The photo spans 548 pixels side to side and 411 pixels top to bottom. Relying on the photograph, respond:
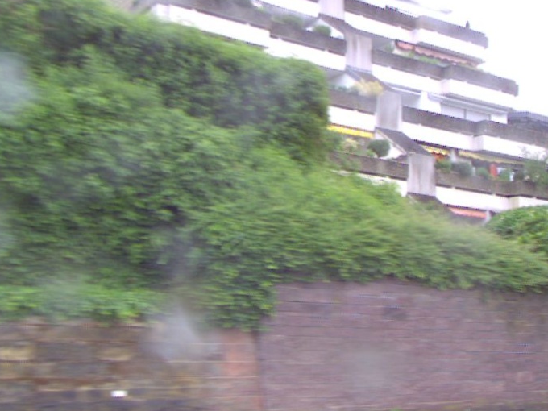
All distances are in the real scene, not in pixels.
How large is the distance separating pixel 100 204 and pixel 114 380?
229 centimetres

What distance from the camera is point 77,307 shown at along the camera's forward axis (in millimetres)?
9326

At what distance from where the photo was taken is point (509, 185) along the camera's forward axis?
3290 cm

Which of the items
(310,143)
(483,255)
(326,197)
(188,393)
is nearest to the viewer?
(188,393)

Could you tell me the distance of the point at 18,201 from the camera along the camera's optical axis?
9.82 metres

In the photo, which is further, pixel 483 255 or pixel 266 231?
pixel 483 255

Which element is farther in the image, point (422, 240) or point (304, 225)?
point (422, 240)

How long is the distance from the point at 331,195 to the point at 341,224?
0.42 metres

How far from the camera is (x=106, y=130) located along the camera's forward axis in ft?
34.0

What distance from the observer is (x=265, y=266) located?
10.6 meters

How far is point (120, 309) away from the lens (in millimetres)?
9538

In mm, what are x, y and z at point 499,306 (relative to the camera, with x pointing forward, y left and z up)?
(13436, -3767, -1639)

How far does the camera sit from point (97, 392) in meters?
9.25

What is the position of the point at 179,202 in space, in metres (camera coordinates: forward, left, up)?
(10.58, 1.26, 0.03)

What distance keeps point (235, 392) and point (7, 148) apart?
412 centimetres

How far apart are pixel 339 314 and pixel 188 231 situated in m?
2.55

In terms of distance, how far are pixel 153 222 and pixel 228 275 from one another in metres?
1.25

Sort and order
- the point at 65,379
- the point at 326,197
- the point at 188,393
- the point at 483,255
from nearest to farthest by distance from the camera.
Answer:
the point at 65,379 < the point at 188,393 < the point at 326,197 < the point at 483,255

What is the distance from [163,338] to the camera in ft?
32.4

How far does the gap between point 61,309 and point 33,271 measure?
2.79ft

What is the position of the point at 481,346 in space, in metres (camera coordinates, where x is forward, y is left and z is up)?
(13.11, -3.42, -2.24)

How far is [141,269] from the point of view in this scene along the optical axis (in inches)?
420

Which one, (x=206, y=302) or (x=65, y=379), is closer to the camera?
(x=65, y=379)
